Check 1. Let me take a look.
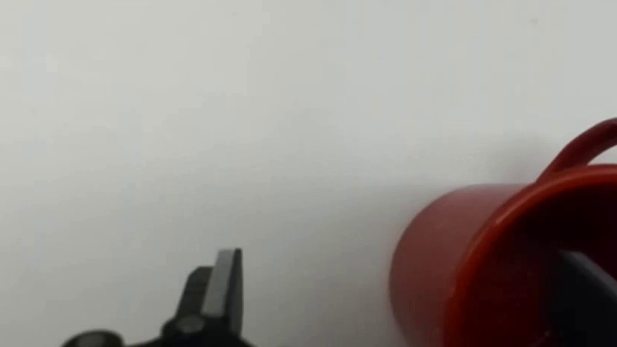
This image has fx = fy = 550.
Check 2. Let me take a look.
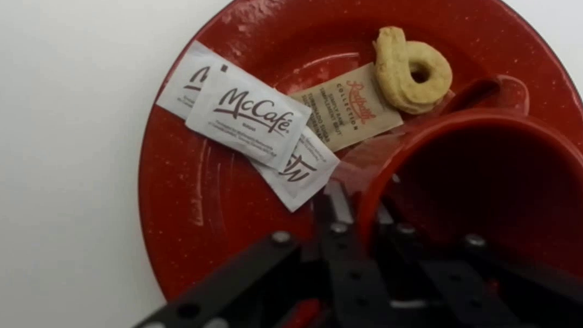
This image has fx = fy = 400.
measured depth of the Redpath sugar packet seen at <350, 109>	251mm
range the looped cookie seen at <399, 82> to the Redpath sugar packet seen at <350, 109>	32mm
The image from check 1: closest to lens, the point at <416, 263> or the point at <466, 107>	the point at <416, 263>
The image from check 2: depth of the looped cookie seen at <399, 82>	239mm
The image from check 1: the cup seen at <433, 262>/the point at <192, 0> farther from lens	the point at <192, 0>
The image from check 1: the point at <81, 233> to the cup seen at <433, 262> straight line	139mm
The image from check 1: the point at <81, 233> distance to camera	221mm
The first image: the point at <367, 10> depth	236mm
